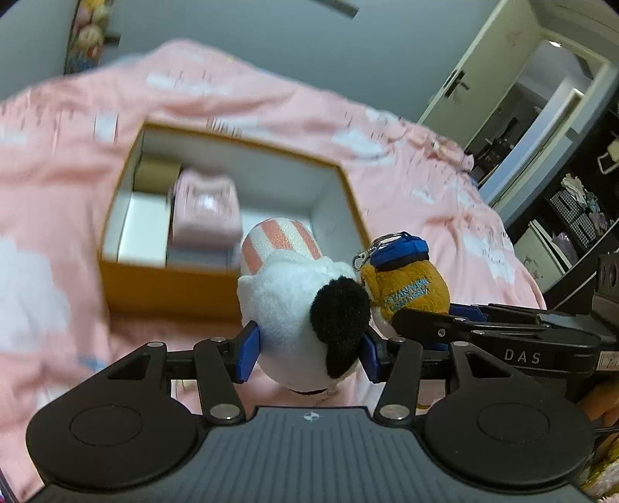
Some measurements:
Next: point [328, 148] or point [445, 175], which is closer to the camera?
Point [328, 148].
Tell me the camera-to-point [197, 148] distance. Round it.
35 cm.
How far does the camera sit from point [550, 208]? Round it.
163 cm.
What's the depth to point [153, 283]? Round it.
22 cm.
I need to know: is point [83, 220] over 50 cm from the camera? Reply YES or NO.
NO.
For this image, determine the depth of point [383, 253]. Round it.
21 cm.
